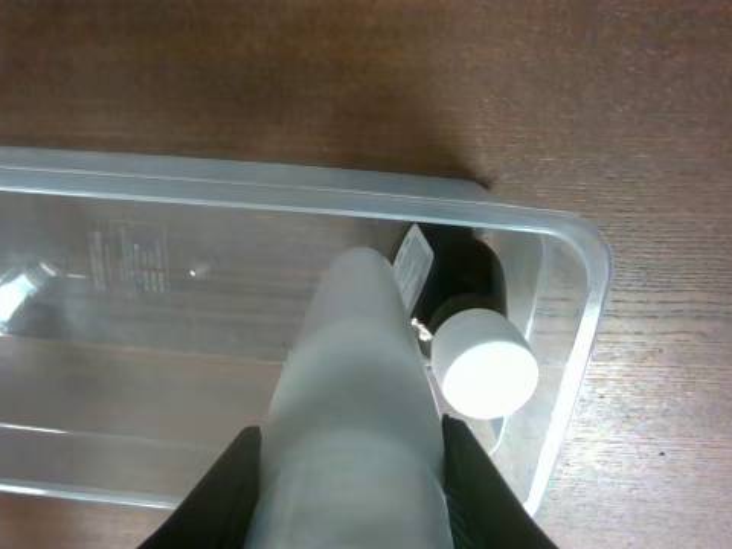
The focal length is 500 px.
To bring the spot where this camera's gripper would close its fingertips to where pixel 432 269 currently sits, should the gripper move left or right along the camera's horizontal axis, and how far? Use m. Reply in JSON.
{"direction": "right", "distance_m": 0.033}

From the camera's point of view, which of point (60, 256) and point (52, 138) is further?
point (60, 256)

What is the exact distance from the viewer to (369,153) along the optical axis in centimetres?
24.1

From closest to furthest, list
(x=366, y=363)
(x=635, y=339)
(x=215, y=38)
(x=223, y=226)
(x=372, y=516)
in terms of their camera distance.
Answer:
(x=372, y=516) → (x=366, y=363) → (x=215, y=38) → (x=223, y=226) → (x=635, y=339)

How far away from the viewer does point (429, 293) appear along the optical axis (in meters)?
0.194

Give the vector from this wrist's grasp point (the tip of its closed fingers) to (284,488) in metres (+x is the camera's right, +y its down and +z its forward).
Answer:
(-0.004, -0.001, -0.019)

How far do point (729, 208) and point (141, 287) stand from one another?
12.01 inches

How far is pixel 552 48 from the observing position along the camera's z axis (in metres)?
0.226

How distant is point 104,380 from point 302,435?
25.7 cm

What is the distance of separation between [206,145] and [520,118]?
0.494ft

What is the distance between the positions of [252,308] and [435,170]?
0.123 metres

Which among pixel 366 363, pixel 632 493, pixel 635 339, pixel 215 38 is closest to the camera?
pixel 366 363

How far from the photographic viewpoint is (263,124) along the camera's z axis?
0.235 metres

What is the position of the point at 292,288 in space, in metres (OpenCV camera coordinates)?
(-0.041, 0.008, 0.268)

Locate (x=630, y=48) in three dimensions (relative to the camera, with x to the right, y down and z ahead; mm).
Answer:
(116, -100, 226)

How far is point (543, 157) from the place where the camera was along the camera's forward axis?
9.59 inches

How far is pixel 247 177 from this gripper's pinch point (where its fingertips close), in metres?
0.164

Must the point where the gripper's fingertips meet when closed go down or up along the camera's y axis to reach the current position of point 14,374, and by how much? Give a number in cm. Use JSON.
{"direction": "down", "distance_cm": 2.7}

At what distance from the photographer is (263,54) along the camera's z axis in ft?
0.732

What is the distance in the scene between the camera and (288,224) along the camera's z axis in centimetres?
25.4

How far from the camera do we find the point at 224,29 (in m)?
0.219

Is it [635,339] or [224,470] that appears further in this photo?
[635,339]

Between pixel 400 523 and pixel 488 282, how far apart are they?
0.129m

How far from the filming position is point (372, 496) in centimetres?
7.2

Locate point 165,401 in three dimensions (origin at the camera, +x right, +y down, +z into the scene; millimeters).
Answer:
(-124, 79, 295)

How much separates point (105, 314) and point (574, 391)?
24.1 cm

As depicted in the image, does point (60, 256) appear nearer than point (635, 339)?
Yes
